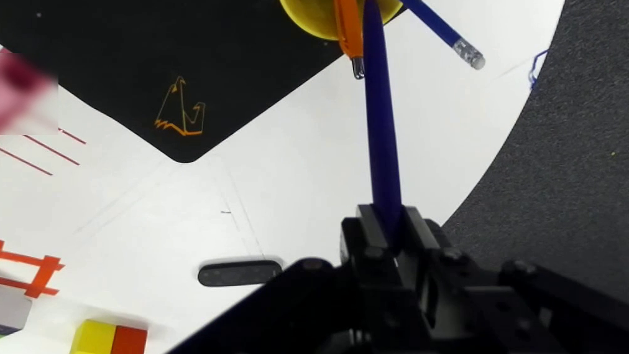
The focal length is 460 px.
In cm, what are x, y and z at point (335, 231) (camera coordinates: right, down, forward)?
(2.6, 7.0, 57.7)

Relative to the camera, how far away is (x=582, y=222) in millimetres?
1876

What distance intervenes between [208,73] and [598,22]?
4.051 ft

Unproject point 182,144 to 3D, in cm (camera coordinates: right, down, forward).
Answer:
(-13.1, -3.3, 45.1)

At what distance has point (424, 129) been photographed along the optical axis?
1.540 ft

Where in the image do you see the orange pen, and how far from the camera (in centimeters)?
(347, 11), 25.5 centimeters

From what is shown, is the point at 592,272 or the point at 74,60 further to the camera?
the point at 592,272

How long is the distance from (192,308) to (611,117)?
144.4cm

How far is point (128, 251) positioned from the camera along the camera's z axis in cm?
56.2

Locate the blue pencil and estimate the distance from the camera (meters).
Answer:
[429, 15], 0.231 meters

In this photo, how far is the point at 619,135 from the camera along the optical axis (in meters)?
1.539

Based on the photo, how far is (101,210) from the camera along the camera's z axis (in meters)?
0.508

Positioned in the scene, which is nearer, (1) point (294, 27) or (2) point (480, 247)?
(1) point (294, 27)

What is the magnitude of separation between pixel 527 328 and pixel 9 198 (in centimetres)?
53.5

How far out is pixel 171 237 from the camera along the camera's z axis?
552mm

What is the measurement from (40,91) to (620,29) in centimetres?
140.5

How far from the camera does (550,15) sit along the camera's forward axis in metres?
0.391

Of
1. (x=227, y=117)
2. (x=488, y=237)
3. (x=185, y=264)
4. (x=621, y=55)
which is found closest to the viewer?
(x=227, y=117)

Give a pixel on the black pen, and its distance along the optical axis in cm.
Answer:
(380,114), 18.4 cm

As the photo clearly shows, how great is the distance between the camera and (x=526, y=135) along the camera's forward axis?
1.500 m
